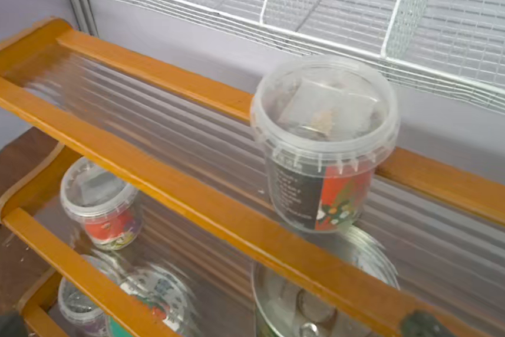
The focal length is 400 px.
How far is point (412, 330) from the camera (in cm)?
9.1
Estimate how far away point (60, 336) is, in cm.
45.5
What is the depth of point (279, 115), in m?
0.192
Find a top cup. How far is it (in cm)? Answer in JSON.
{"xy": [323, 105], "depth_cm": 19.4}
